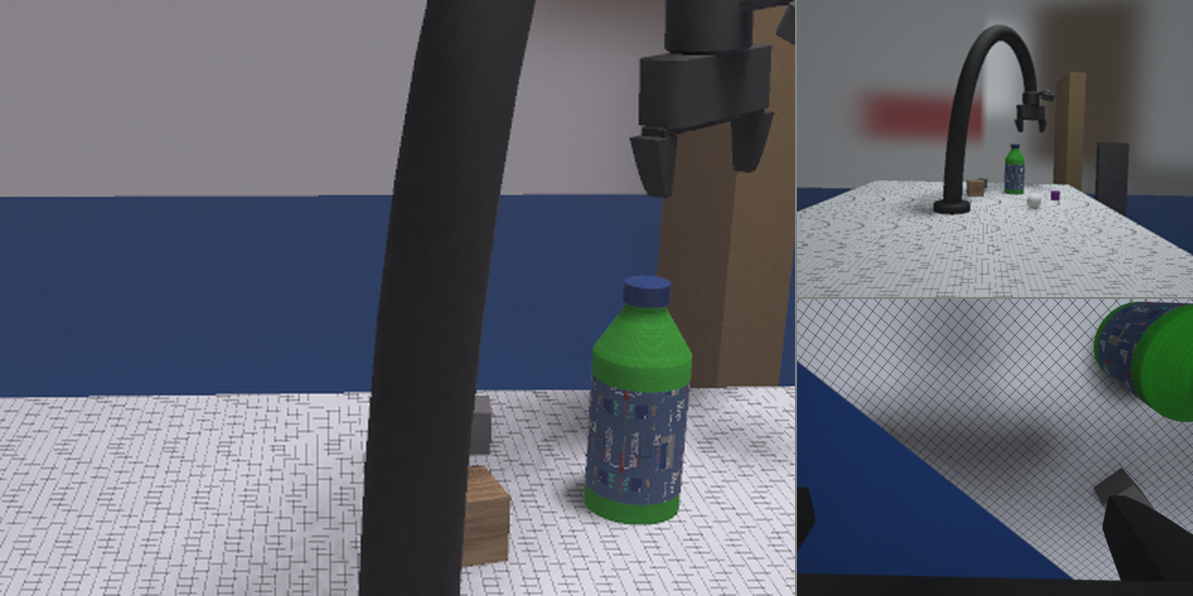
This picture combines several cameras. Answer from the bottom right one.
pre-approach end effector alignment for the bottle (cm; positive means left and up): -9.7, 3.8
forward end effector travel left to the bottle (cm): 8.5
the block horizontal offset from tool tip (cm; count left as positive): -12.8
